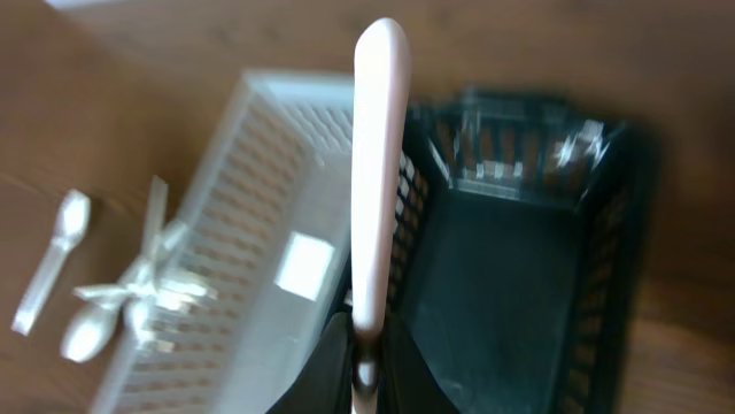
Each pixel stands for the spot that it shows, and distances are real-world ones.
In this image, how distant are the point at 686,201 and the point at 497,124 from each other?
0.129m

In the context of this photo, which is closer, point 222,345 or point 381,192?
point 381,192

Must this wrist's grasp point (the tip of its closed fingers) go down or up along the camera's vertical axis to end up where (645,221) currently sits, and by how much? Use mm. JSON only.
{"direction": "up", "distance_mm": 28}

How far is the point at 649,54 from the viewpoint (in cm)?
25.3

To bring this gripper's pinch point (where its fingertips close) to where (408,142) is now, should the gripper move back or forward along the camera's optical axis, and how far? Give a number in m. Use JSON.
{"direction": "forward", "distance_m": 0.131}

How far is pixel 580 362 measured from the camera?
0.187 m

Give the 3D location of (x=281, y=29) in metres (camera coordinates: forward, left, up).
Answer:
(0.413, 0.092, 0.196)

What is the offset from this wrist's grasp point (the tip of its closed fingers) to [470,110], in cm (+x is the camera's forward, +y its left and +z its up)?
(9.9, -5.6, 8.4)

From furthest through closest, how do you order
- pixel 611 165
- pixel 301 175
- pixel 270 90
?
pixel 301 175 > pixel 270 90 > pixel 611 165

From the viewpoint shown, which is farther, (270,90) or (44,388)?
(44,388)

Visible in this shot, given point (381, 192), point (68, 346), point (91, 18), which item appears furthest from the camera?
point (91, 18)

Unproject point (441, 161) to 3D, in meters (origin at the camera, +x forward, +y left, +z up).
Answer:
(0.243, -0.051, 0.029)

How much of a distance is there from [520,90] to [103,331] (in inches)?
16.66

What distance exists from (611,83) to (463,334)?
0.199 meters

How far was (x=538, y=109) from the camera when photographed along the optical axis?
0.587 feet

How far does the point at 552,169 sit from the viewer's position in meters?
0.209

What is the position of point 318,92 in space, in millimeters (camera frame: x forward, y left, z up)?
(245, 30, 74)

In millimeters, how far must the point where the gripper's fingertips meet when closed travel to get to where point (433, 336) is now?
161

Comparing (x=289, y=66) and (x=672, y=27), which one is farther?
(x=289, y=66)

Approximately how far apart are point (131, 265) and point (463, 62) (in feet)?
1.231

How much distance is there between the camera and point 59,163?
50.3 centimetres

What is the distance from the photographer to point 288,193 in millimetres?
316

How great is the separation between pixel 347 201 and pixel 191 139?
0.220 meters

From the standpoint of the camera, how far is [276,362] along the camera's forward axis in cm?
28.3

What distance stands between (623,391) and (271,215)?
0.258m

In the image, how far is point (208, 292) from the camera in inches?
10.60

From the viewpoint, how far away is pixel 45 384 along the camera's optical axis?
1.220 ft
